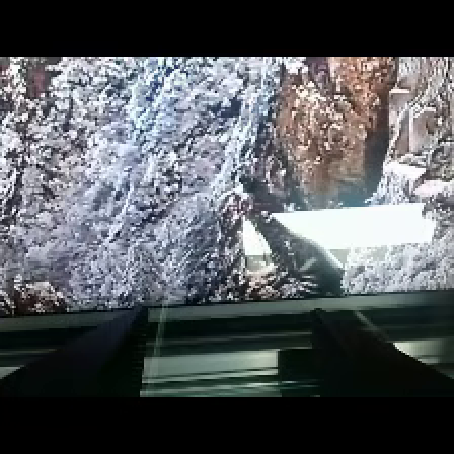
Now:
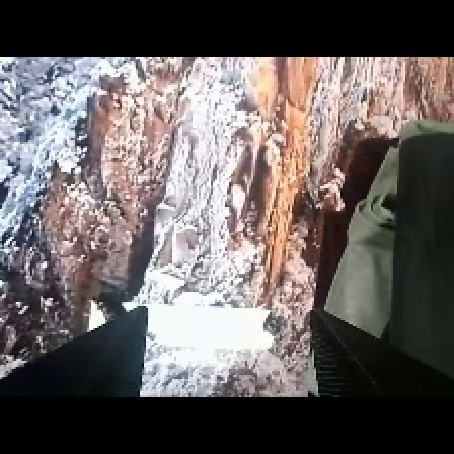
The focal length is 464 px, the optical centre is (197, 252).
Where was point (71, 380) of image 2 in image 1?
on the gripper
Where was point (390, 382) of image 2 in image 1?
on the gripper
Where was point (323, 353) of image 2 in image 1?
on the gripper
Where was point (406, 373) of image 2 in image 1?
on the gripper
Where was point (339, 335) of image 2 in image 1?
on the gripper
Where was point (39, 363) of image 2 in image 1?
on the gripper
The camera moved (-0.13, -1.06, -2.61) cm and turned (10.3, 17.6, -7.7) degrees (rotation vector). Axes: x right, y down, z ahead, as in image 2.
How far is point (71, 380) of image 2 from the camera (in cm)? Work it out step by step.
Match in image 1: it moves with the camera, so can't triangulate
Depth by eye ≈ 10.8 cm
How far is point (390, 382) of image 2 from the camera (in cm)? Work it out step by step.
Match in image 1: it moves with the camera, so can't triangulate
Depth by eye ≈ 11.0 cm
